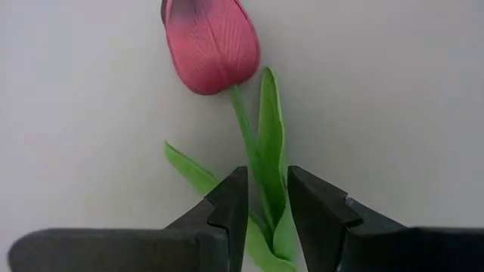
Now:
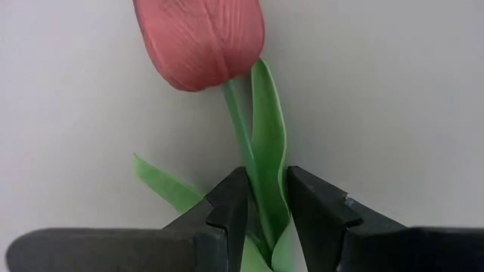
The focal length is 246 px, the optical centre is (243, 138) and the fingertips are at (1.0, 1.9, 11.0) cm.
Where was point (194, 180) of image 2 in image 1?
[212, 166]
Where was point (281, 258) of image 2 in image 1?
[282, 244]
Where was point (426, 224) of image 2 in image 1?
[425, 223]
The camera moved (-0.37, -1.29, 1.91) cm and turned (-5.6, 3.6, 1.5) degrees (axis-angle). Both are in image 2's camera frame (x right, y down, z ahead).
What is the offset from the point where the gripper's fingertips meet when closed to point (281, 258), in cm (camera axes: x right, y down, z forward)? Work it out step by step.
Match in image 1: (282, 244)
Lens distortion: small
Corrected for the turn = (282, 244) rotated by (5.6, -3.6, -1.5) degrees = (268, 215)
Shift in y = 215 - 258 = -43 px
Pixels from centre = 215 - 138 = 77 px
Depth = (focal length · move down - pixels from centre · move ahead) / shift = (246 · (-1.29) - 77 · 1.91) / (-43) = (-317.34 - 147.07) / (-43) = -464.41 / (-43) = 10.8 cm
Right of the camera = (x - centre x) · depth / focal length = (281 - 243) · 10.8 / 246 = 1.7 cm
Down from the camera = (y - centre y) · depth / focal length = (258 - 138) · 10.8 / 246 = 5.3 cm
Offset = (right, down, depth) - fingertips = (1.7, 5.3, 10.8) - (1.0, 1.9, 11.0) = (0.7, 3.4, -0.2) cm
Between the fingers? no
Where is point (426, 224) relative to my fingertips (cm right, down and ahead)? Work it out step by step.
Match in image 1: (425, 223)
Lens distortion: small
Corrected for the turn = (425, 223) rotated by (5.6, -3.6, -1.5) degrees = (399, 190)
Shift in y = 190 - 224 = -34 px
Pixels from centre = 190 - 138 = 52 px
Depth = (focal length · move down - pixels from centre · move ahead) / shift = (246 · (-1.29) - 52 · 1.91) / (-34) = (-317.34 - 99.32) / (-34) = -416.66 / (-34) = 12.3 cm
Right of the camera = (x - centre x) · depth / focal length = (426 - 243) · 12.3 / 246 = 9.2 cm
Down from the camera = (y - centre y) · depth / focal length = (224 - 138) · 12.3 / 246 = 4.3 cm
Offset = (right, down, depth) - fingertips = (9.2, 4.3, 12.3) - (1.0, 1.9, 11.0) = (8.2, 2.4, 1.3) cm
Between the fingers? no
